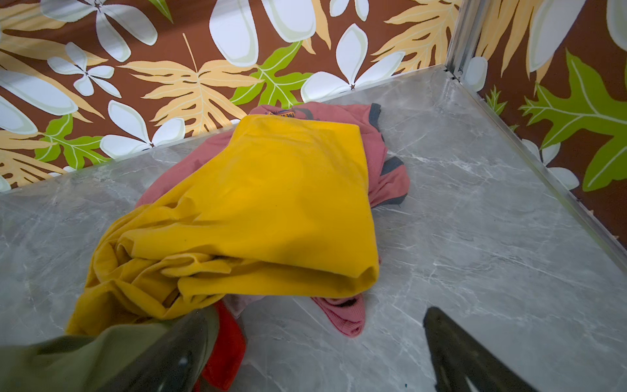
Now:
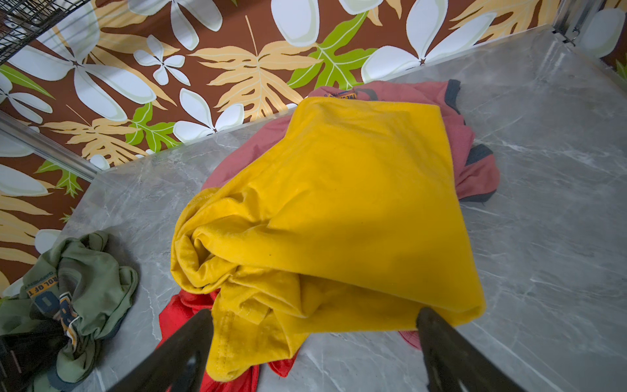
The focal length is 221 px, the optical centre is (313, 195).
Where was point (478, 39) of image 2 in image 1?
[394, 71]
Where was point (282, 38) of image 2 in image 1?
[222, 58]
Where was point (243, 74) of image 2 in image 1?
[182, 89]
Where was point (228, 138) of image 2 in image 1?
[166, 153]
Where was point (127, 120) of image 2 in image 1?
[38, 133]
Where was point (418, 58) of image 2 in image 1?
[349, 83]
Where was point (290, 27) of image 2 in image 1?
[230, 48]
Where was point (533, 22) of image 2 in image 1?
[432, 61]
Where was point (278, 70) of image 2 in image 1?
[220, 87]
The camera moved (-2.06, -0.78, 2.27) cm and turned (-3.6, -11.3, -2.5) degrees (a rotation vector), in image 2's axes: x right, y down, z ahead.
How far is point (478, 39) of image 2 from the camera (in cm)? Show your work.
Same point in image 1: (394, 71)
Lens distortion: small, but non-square pixels can throw off triangulation
Estimated depth ≈ 40.2 cm
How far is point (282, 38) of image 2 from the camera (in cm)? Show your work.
Same point in image 1: (222, 58)
Lens distortion: small, but non-square pixels can throw off triangulation
Estimated depth ≈ 40.7 cm
